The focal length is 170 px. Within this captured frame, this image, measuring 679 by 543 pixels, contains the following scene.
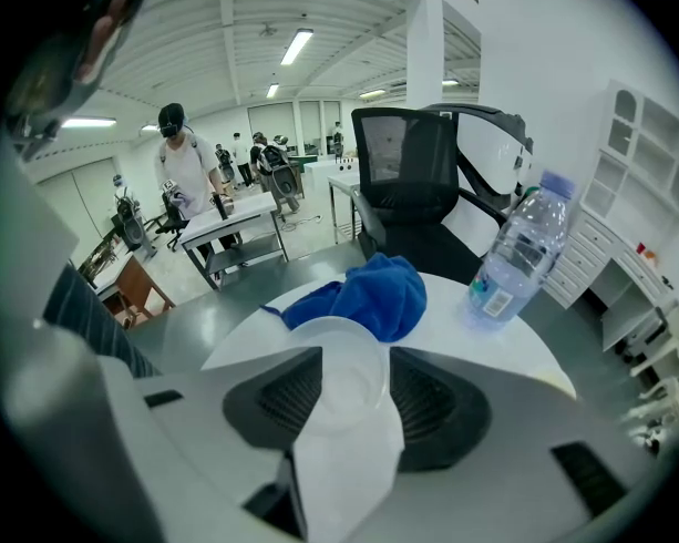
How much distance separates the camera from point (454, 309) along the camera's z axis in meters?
0.198

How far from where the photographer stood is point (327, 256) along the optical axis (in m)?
1.480

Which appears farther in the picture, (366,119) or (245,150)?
(245,150)

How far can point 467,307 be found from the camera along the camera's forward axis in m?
0.171

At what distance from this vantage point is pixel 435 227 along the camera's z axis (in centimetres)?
73.7

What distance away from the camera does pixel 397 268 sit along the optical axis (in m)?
0.208

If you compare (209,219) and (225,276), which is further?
(225,276)

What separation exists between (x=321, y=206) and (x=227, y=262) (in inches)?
75.71

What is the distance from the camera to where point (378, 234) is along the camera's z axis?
39.6cm

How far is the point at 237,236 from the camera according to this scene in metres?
1.175

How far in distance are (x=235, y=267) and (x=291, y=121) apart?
18.448 feet

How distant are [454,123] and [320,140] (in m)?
5.988

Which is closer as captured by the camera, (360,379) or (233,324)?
(360,379)

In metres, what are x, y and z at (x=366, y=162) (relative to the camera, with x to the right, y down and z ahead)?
(0.096, -0.414, 0.554)

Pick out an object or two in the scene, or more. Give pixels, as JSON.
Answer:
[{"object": "clear cup", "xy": [337, 365]}]

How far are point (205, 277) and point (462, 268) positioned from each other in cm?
160.1

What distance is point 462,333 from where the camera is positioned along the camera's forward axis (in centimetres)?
17.3

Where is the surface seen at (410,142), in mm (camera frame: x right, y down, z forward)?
(288, -541, 548)
